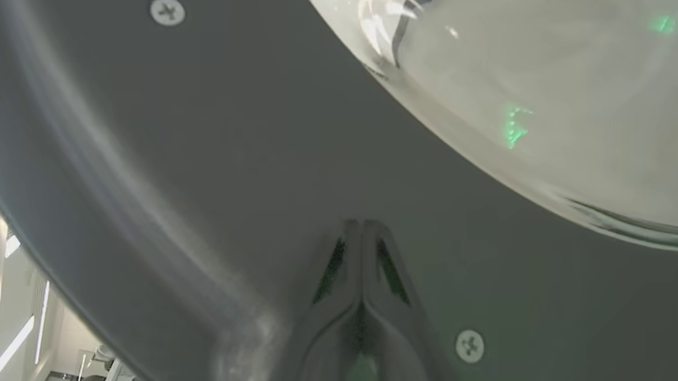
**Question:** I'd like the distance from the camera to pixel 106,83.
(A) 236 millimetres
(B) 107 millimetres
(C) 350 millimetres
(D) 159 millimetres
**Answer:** B

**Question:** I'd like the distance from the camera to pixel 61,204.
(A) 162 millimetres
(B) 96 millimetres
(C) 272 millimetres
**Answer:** B

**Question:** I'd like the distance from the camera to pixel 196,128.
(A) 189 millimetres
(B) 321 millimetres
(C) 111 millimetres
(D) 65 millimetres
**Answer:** C

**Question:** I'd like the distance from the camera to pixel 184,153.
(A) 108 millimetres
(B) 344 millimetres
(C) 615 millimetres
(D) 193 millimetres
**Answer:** A

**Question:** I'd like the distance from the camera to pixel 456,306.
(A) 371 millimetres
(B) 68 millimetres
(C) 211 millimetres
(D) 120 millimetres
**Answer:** D

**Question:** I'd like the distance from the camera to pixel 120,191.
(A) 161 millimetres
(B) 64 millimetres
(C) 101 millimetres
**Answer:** C

